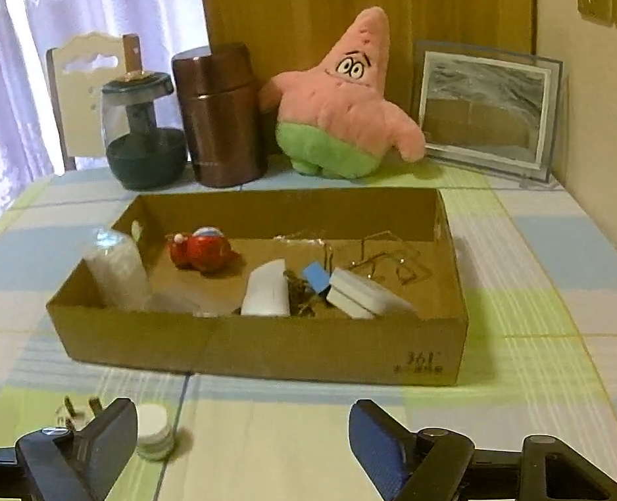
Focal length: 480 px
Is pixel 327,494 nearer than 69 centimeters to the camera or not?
Yes.

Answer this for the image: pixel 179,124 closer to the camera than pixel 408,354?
No.

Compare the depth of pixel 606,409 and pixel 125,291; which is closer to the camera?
Pixel 606,409.

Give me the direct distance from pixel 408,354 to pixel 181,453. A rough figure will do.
18 centimeters.

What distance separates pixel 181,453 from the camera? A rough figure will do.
32 centimeters.

